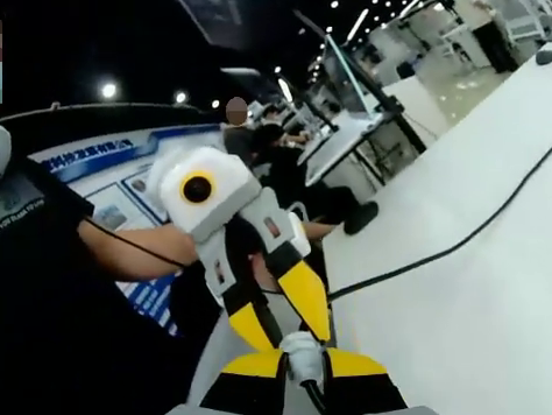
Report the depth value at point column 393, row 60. about 4241 millimeters
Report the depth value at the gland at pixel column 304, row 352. about 102 millimeters
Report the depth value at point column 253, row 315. about 156 millimeters
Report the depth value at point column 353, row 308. about 356 millimeters
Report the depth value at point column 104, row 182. about 1621 millimeters
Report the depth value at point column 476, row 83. about 2236 millimeters
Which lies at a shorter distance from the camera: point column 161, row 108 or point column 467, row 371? point column 467, row 371
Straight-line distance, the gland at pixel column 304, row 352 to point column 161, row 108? about 3361 millimeters
